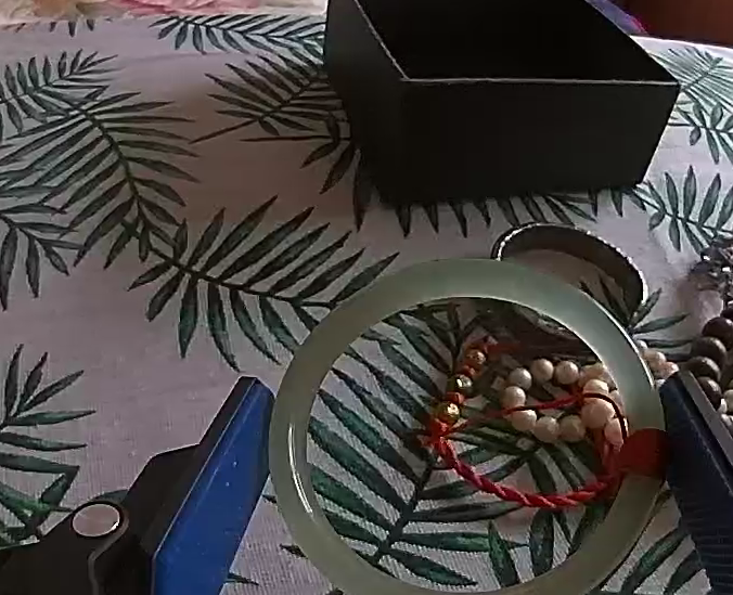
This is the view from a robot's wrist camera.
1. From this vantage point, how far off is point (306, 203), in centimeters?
26.1 centimeters
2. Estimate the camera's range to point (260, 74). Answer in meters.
0.328 meters
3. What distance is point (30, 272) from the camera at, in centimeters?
21.9 centimeters
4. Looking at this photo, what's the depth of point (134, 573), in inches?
2.9 inches
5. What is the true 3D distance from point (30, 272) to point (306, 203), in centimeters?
11.1 centimeters
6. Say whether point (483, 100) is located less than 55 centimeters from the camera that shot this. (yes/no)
yes
